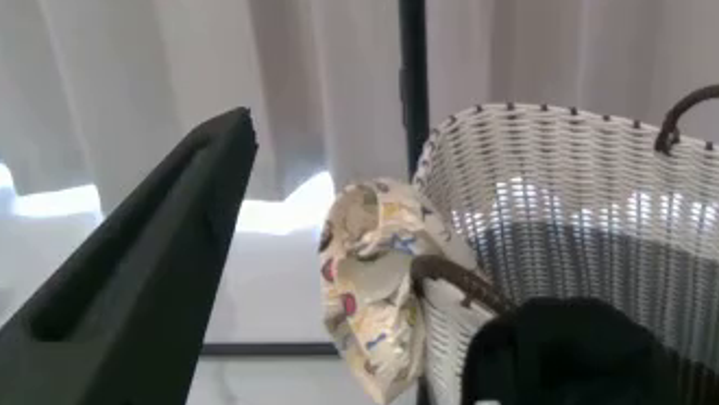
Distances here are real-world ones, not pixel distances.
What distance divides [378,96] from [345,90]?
0.052 metres

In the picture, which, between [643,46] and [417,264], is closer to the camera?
[417,264]

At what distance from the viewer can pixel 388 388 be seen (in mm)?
579

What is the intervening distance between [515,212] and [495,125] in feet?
0.343

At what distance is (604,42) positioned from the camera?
39.52 inches

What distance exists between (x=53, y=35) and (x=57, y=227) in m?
0.354

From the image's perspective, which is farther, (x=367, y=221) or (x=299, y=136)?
(x=299, y=136)

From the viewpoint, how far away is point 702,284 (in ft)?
2.354

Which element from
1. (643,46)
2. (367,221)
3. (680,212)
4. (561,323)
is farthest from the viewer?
(643,46)

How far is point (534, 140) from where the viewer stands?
2.427ft

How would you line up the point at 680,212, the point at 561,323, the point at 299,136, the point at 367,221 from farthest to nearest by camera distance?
1. the point at 299,136
2. the point at 680,212
3. the point at 367,221
4. the point at 561,323

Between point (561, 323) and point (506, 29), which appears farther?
point (506, 29)

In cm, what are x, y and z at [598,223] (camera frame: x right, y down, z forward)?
(26.4, 2.4, 75.6)

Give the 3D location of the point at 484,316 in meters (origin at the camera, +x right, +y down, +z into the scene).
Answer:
(0.088, 0.079, 0.490)

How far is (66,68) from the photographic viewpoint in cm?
113.6

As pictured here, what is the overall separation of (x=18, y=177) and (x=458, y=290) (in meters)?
1.021

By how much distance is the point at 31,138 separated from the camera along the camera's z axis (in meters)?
1.233

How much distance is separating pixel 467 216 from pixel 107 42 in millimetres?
657

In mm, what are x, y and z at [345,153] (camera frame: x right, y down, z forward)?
(-20, -83, 1187)

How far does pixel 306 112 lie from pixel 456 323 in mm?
726

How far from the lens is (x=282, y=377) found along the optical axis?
1046mm

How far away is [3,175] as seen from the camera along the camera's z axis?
1297 mm

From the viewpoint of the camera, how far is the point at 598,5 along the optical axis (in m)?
0.969
